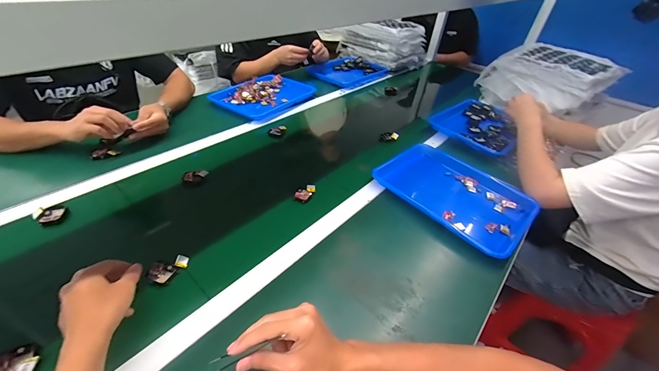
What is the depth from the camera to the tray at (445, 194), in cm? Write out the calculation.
Edge pixels: (391, 158), (519, 243)
Actual size parallel to the image plane ~ 37.2 cm
Size in pixels = sqrt((519 - 391)**2 + (243 - 158)**2) = 154 px
Focal length ~ 280 px
Distance from the camera = focal length * actual size / size in pixels = 280 * 37.2 / 154 = 67.6 cm
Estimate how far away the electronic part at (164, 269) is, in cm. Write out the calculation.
Edge pixels: (151, 282), (183, 254)
Actual size parallel to the image plane ~ 7.1 cm
Size in pixels = sqrt((183 - 151)**2 + (282 - 254)**2) = 43 px
Distance from the camera = focal length * actual size / size in pixels = 280 * 7.1 / 43 = 46.2 cm
